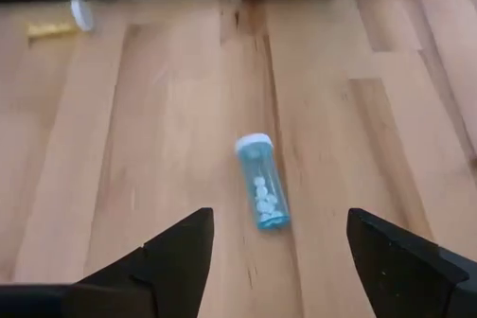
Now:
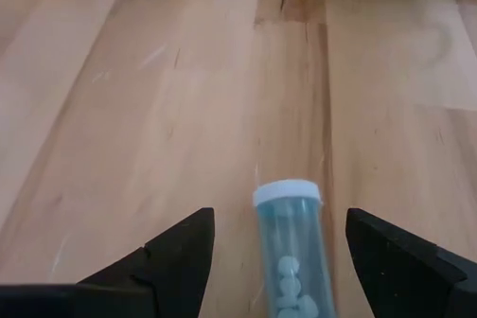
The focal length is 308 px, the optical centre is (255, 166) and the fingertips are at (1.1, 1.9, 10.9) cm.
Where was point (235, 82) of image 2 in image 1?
[214, 86]
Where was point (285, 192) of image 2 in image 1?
[251, 140]
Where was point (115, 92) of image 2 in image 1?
[141, 104]
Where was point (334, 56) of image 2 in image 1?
[275, 57]
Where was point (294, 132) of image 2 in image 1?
[255, 111]
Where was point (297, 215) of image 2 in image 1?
[261, 155]
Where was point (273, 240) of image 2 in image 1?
[250, 170]
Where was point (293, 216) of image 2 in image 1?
[259, 156]
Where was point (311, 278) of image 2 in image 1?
[273, 185]
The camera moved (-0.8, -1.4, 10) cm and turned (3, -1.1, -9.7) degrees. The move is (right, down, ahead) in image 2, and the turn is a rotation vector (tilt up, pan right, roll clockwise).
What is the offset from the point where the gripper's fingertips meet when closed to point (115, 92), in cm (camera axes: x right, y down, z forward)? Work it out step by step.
Same point in image 1: (141, 104)
Lens distortion: small
Without the rotation = (141, 104) rotated by (-3, 1.1, 9.7) degrees = (159, 103)
Disparity in x = 159 - 115 = 44 px
Pixels from centre = 159 - 255 = -96 px
Depth = (focal length * move right - pixels from centre * move ahead) / disparity = (308 * (-0.8) - (-96) * 10) / 44 = (-246.4 - (-960)) / 44 = 713.6 / 44 = 16.2 cm
Right of the camera = (x - centre x) * depth / focal length = (115 - 255) * 16.2 / 308 = -7.4 cm
Down from the camera = (y - centre y) * depth / focal length = (92 - 166) * 16.2 / 308 = -3.9 cm
Offset = (right, down, depth) - fingertips = (-7.4, -3.9, 16.2) - (1.1, 1.9, 10.9) = (-8.5, -5.8, 5.3) cm
Between the fingers? no
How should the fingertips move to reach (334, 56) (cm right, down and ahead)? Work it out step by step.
Same point in image 1: (275, 57)
Lens distortion: small
Without the rotation = (275, 57) rotated by (-3, 1.1, 9.7) degrees = (297, 80)
Disparity in x = 297 - 334 = -37 px
Pixels from centre = 297 - 255 = 42 px
Depth = (focal length * move right - pixels from centre * move ahead) / disparity = (308 * (-0.8) - 42 * 10) / (-37) = (-246.4 - 420) / (-37) = -666.4 / (-37) = 18.0 cm
Right of the camera = (x - centre x) * depth / focal length = (334 - 255) * 18.0 / 308 = 4.6 cm
Down from the camera = (y - centre y) * depth / focal length = (56 - 166) * 18.0 / 308 = -6.4 cm
Offset = (right, down, depth) - fingertips = (4.6, -6.4, 18.0) - (1.1, 1.9, 10.9) = (3.5, -8.3, 7.1) cm
Between the fingers? no
